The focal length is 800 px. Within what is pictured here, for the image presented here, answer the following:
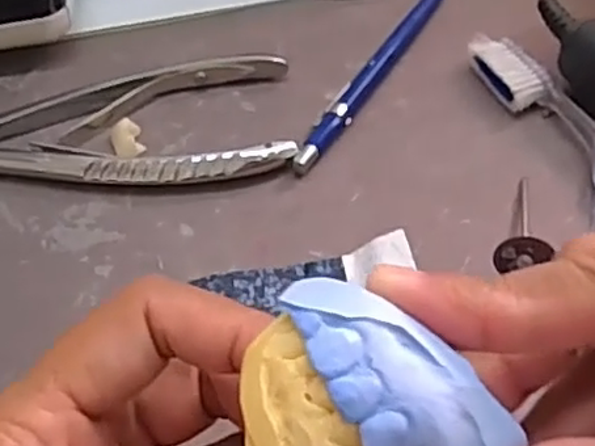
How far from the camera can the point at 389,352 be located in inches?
5.39

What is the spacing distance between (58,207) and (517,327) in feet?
0.65

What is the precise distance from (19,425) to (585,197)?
0.20 meters

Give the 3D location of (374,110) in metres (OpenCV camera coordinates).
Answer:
(0.030, -0.043, 0.307)

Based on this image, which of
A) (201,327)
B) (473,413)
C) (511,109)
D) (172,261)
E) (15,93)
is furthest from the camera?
(15,93)

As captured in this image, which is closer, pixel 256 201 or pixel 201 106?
pixel 256 201

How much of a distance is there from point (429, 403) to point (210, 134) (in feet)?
0.64

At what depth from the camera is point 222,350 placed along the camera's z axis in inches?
6.23

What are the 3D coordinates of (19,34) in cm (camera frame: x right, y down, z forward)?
(-11.4, -7.7, 33.1)

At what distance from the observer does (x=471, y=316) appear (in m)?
0.14

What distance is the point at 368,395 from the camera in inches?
5.22

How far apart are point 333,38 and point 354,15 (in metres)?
0.02

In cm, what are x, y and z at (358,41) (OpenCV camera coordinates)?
(2.6, -7.7, 33.7)

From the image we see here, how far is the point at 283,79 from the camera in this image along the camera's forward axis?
32.5 centimetres

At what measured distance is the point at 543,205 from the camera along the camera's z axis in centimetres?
26.8

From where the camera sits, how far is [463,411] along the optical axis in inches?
5.24

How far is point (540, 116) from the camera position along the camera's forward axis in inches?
11.74

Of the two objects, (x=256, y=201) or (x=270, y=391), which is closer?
(x=270, y=391)

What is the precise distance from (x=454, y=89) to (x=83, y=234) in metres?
0.15

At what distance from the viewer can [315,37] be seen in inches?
13.37

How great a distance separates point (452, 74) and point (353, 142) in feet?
0.18

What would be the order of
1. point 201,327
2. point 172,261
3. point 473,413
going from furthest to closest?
1. point 172,261
2. point 201,327
3. point 473,413

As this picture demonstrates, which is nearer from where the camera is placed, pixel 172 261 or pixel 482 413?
pixel 482 413
